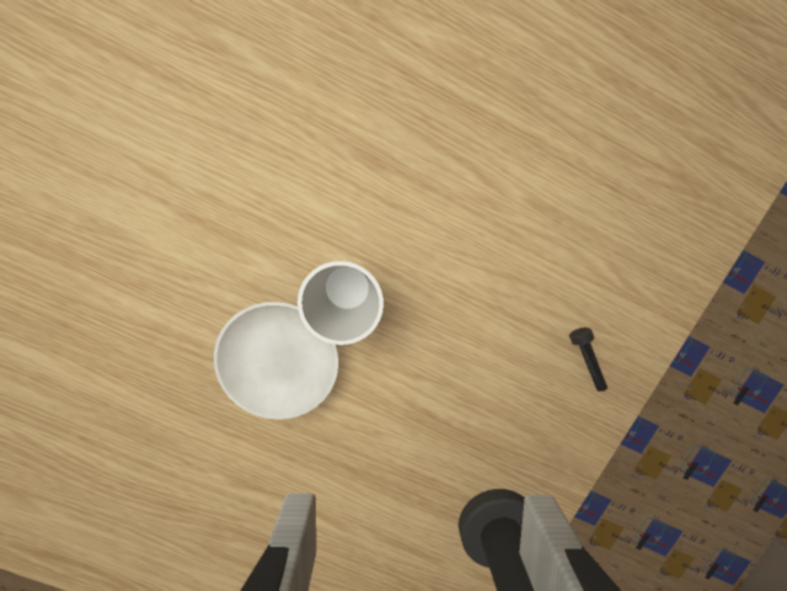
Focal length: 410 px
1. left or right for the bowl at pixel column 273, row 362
left
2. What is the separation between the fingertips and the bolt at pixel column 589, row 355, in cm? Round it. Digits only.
37
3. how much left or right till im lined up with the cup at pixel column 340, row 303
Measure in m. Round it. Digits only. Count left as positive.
0.06
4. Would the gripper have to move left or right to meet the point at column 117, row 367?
left
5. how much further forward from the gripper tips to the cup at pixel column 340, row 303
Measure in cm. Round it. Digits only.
31
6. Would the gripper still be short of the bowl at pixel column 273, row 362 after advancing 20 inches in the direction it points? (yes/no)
No.
